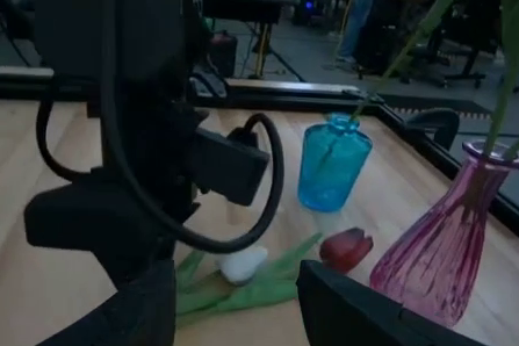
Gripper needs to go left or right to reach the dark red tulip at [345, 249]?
The side of the gripper that the dark red tulip at [345, 249] is on is the right.

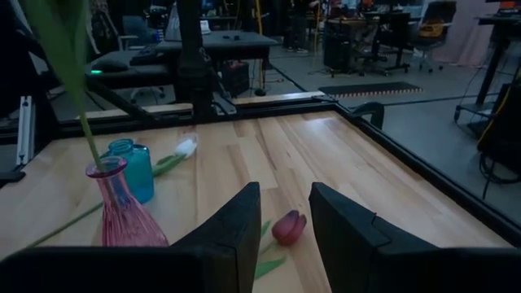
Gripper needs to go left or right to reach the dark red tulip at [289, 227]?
The side of the gripper that the dark red tulip at [289, 227] is on is the right.

